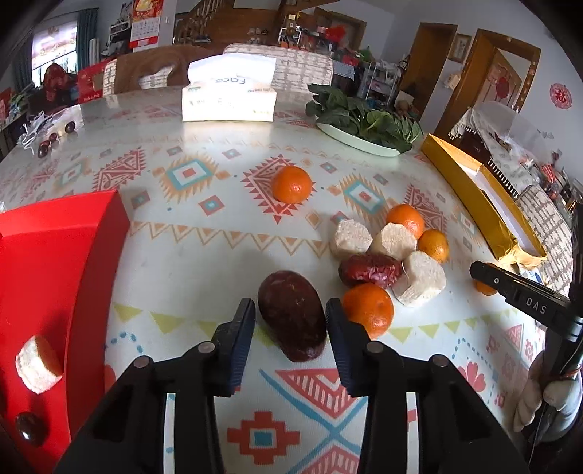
Question: Let me check the distance from the wrinkled red date @ (370, 270) to the dark red date @ (292, 315).
Options: 1.4 inches | 2.4 inches | 0.8 inches
Answer: 2.4 inches

Question: Between the spot at (192, 97) and the spot at (306, 359), what's closest to the camera?
Options: the spot at (306, 359) | the spot at (192, 97)
Answer: the spot at (306, 359)

Question: When you look at this picture and think about how far things are from the camera, which would you say is nearer, the wrinkled red date @ (370, 270) or the spot at (328, 166)?
Options: the spot at (328, 166) | the wrinkled red date @ (370, 270)
Answer: the wrinkled red date @ (370, 270)

